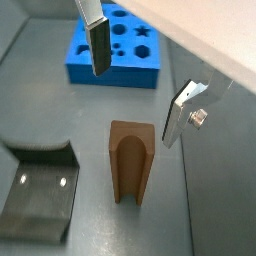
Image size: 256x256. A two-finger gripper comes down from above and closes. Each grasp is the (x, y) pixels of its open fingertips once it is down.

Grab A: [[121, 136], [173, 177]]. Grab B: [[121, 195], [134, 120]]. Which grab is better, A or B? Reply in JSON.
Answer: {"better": "B", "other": "finger_hits_object"}

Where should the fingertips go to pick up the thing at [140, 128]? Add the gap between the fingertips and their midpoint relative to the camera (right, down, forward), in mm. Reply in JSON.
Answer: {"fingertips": [[102, 149], [161, 165]], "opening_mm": 73, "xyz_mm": [7, 26, 188]}

